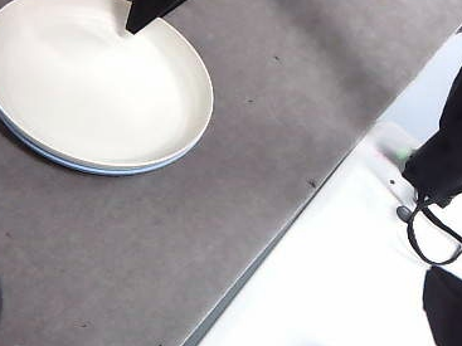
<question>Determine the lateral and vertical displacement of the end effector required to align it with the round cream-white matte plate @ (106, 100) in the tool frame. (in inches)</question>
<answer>left 4 and down 3</answer>
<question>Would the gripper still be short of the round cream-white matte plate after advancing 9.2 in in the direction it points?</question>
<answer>yes</answer>
